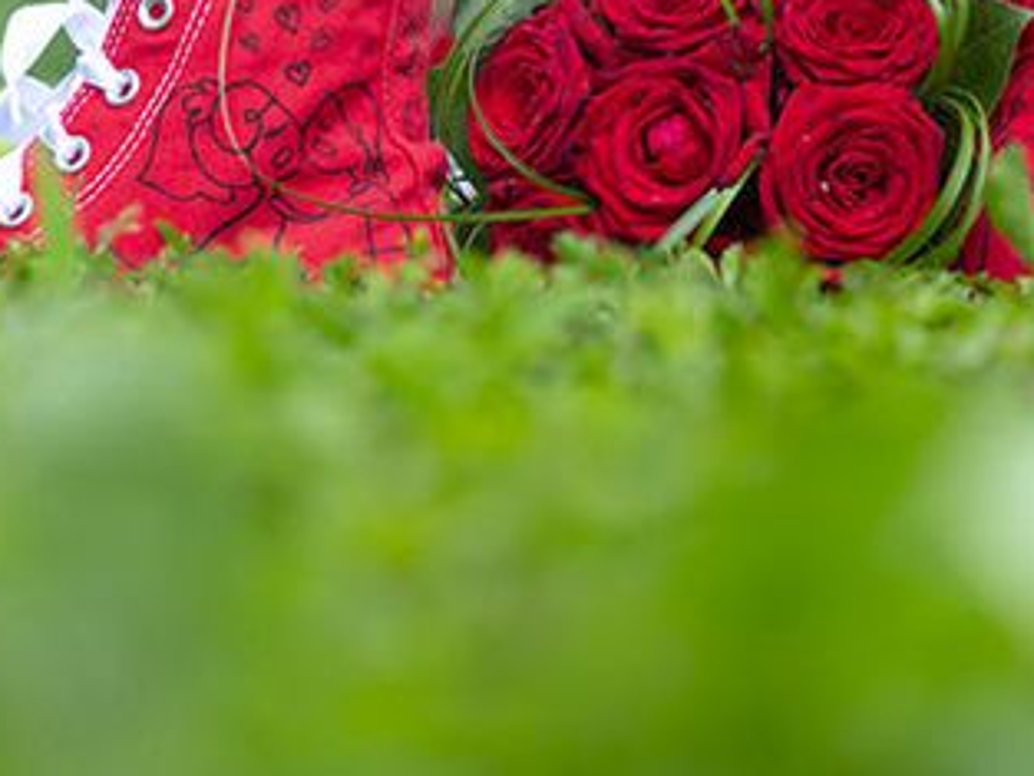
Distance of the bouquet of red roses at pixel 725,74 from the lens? About 1.53 metres.
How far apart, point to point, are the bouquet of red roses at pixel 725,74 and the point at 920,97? About 0.07 metres.
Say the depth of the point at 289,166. About 1.45 metres.
